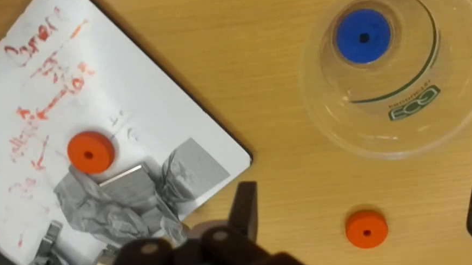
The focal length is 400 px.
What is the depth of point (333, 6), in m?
0.28
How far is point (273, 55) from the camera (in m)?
0.30
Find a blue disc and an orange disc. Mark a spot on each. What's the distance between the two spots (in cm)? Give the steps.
Blue disc: at (364, 32), depth ≈ 28.7 cm
Orange disc: at (90, 146), depth ≈ 32.3 cm
Difference across the image ≈ 23.2 cm
Depth difference = 32.3 - 28.7 = 3.6 cm
Total distance = √(difference across the image² + depth difference²) = √(23.2² + 3.6²) = 23.5 cm
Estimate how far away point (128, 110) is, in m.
0.32
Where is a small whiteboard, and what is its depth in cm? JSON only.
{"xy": [65, 81], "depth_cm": 31.1}
